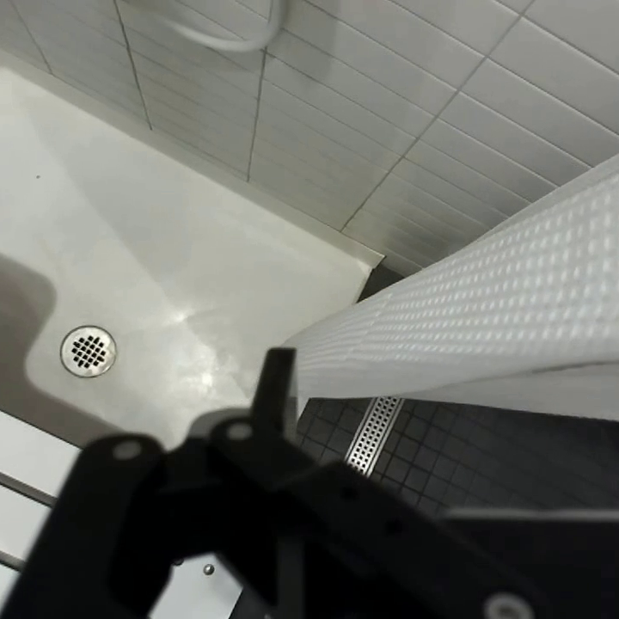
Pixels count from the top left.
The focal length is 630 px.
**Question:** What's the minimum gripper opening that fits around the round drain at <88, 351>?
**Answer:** 0.13 meters.

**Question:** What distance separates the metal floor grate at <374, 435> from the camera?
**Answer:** 1.53 meters.

